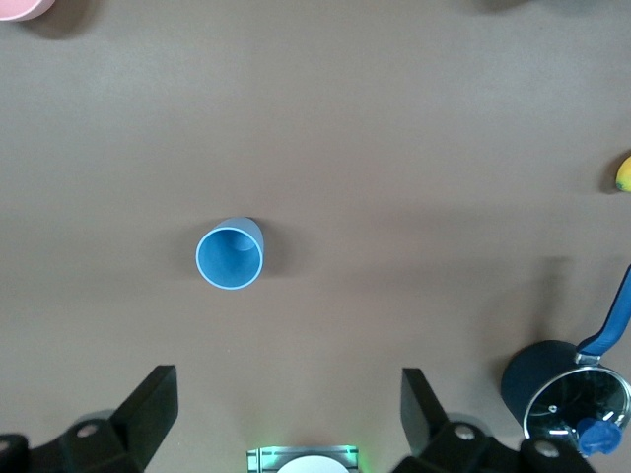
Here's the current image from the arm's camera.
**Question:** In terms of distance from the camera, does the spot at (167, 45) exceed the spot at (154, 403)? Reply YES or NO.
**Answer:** YES

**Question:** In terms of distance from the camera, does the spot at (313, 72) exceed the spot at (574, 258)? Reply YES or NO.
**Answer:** NO

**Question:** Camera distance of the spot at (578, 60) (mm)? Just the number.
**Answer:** 506

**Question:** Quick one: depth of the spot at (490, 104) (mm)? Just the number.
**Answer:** 516

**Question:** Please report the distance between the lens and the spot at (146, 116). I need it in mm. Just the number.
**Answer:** 498

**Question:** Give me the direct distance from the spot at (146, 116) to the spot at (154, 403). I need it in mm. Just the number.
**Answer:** 460

